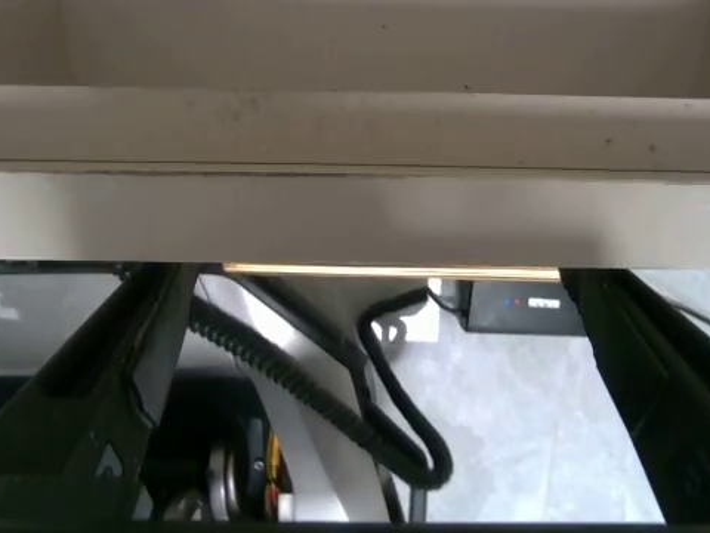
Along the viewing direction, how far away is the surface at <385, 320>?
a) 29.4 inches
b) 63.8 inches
a)
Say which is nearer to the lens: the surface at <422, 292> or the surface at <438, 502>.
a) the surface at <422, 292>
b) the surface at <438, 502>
a)
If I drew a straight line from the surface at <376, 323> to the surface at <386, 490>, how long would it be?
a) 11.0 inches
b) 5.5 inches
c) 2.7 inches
a)
